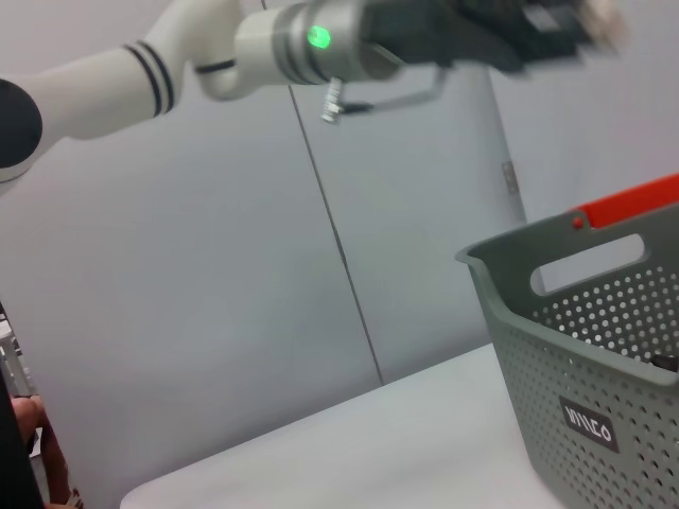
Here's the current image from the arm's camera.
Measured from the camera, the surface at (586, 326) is 57.2 cm away.
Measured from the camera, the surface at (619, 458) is 35.8 cm away.
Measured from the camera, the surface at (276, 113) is 82.0 cm away.
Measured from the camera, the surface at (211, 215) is 81.6 cm away.
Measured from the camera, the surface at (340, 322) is 86.2 cm away.
